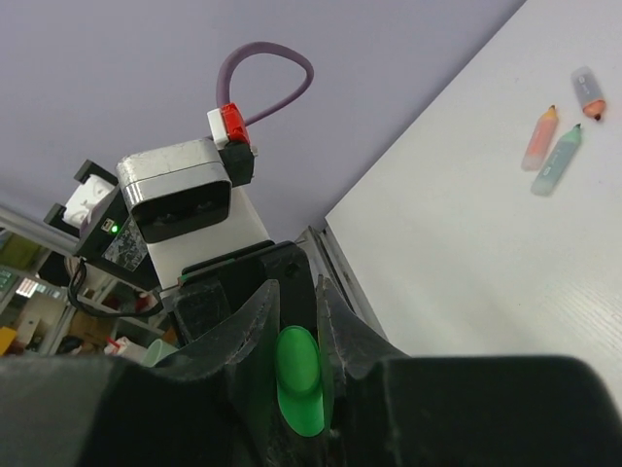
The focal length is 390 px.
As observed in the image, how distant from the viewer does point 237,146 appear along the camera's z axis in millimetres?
167

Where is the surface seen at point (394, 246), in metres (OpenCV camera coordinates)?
(0.129, 0.016, 0.614)

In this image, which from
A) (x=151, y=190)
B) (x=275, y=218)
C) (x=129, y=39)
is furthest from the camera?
(x=275, y=218)

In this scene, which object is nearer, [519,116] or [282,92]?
[519,116]

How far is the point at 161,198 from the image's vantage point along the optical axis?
14.9cm

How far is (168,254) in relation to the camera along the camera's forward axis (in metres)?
0.181

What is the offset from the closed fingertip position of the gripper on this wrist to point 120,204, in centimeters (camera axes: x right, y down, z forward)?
(-11.2, -3.8, 8.5)

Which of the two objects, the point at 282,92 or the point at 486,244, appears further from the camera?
the point at 282,92

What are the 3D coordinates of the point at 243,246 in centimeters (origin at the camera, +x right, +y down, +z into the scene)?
(-3.5, 0.5, 19.3)

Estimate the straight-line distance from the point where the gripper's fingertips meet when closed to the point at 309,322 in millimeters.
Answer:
42

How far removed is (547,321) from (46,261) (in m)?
1.829

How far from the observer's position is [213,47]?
0.607 meters

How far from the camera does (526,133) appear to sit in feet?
1.743

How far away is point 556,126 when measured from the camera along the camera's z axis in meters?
0.500

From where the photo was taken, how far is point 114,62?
58.6 cm

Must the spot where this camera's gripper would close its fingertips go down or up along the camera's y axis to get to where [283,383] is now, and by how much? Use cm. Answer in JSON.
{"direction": "down", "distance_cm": 2.5}

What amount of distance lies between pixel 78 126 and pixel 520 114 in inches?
26.91

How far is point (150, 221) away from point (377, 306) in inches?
18.05

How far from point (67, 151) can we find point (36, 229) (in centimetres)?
13.5

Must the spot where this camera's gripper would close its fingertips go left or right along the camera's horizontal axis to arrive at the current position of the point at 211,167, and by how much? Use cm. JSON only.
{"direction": "left", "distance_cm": 3.6}

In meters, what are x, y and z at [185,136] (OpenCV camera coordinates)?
(-0.223, -0.173, 0.666)

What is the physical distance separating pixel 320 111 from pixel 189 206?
0.611 meters

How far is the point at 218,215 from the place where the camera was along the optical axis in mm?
181

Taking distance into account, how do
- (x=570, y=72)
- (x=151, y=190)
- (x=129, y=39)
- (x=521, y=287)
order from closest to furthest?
(x=151, y=190)
(x=521, y=287)
(x=570, y=72)
(x=129, y=39)

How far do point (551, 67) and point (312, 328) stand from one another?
23.26 inches

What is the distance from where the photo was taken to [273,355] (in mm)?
112

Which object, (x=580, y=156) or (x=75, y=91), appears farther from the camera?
(x=75, y=91)
